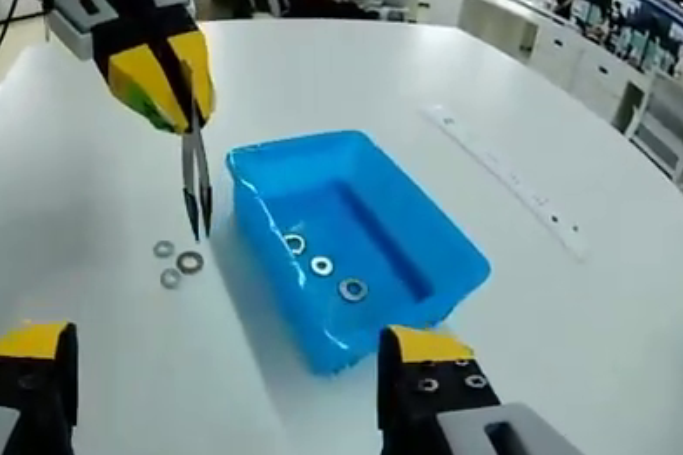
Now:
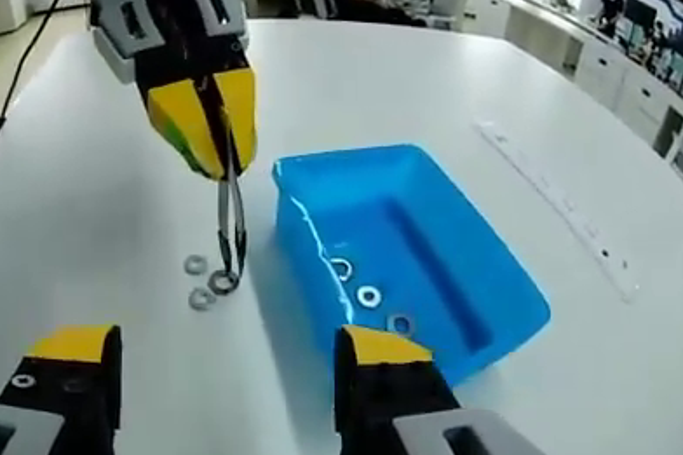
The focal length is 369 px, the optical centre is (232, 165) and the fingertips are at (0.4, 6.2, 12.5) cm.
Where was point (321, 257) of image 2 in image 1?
[276, 233]
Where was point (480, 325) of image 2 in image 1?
[424, 283]
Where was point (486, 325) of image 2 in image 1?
[430, 282]
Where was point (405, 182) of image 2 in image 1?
[351, 165]
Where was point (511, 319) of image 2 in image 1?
[453, 277]
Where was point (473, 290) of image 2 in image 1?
[417, 254]
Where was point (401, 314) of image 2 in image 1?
[353, 279]
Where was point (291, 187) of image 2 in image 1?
[244, 173]
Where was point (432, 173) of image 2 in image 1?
[376, 156]
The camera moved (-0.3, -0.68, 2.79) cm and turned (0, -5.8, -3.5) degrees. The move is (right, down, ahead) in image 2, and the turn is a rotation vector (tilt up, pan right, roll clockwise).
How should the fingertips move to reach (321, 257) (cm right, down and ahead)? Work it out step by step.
Match in image 1: (276, 233)
Lens distortion: too large to triangulate
Estimated depth ≈ 18.0 cm
Right of the camera ≈ 4.6 cm
Down from the camera ≈ 4.7 cm
Offset = (right, down, depth) - fingertips = (4.6, 4.7, 18.0) - (0.4, 6.2, 12.5) = (4.2, -1.5, 5.5) cm
Between the fingers? no
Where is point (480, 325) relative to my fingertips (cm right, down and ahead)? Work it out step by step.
Match in image 1: (424, 283)
Lens distortion: too large to triangulate
Estimated depth ≈ 17.9 cm
Right of the camera ≈ 15.7 cm
Down from the camera ≈ 10.2 cm
Offset = (right, down, depth) - fingertips = (15.7, 10.2, 17.9) - (0.4, 6.2, 12.5) = (15.3, 4.0, 5.4) cm
Between the fingers? no
